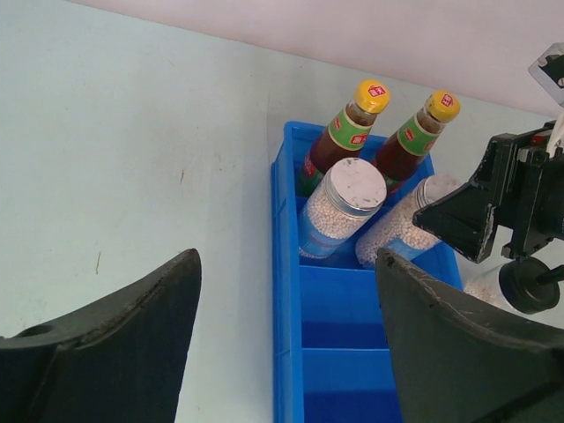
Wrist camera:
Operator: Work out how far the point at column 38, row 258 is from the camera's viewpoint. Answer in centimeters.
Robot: 38.6 centimeters
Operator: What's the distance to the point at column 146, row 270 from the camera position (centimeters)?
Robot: 41.1 centimeters
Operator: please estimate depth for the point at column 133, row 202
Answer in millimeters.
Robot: 441 millimeters
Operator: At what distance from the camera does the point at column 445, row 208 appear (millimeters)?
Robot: 325 millimeters
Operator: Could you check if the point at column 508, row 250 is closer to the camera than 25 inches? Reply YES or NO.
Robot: YES
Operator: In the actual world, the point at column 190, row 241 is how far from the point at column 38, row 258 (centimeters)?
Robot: 15.2 centimeters
